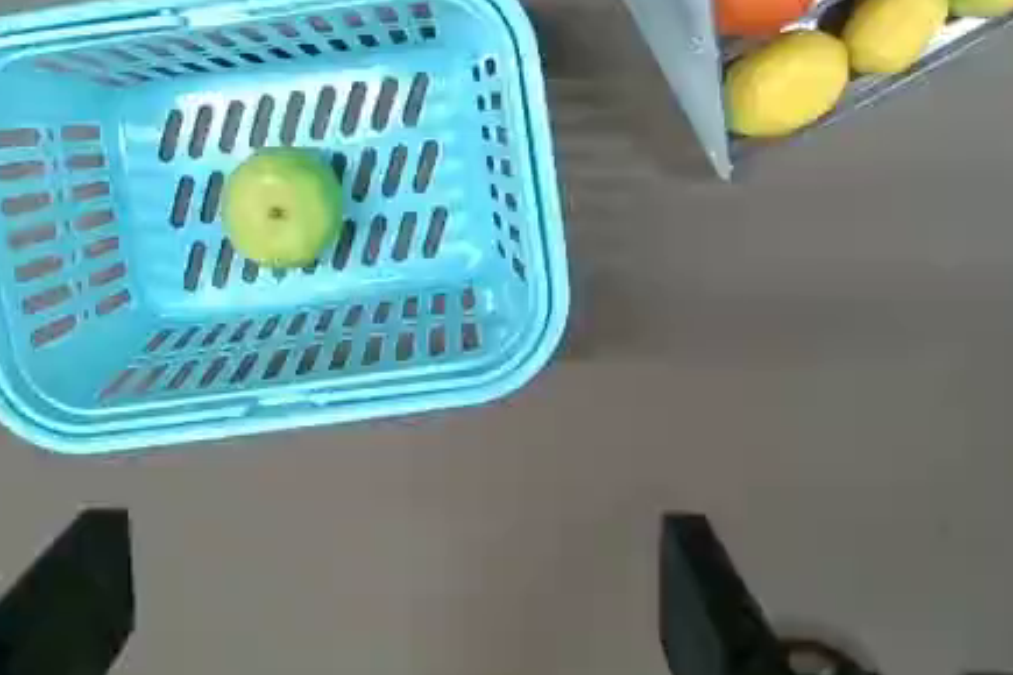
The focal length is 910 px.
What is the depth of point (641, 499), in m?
0.661
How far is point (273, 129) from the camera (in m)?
0.640
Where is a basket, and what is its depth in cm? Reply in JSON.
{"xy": [3, 287], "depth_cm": 49.4}
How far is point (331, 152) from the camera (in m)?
0.641
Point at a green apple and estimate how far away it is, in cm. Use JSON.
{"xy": [282, 210], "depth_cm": 57.7}
